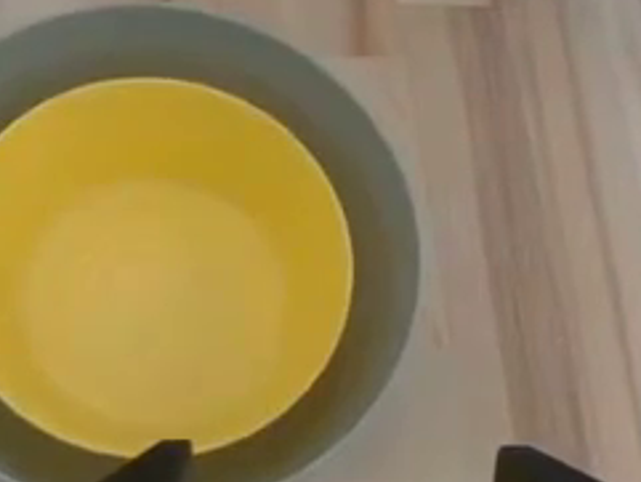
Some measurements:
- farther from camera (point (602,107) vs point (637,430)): Point (602,107)
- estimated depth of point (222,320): 29.1 cm
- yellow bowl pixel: (147,264)
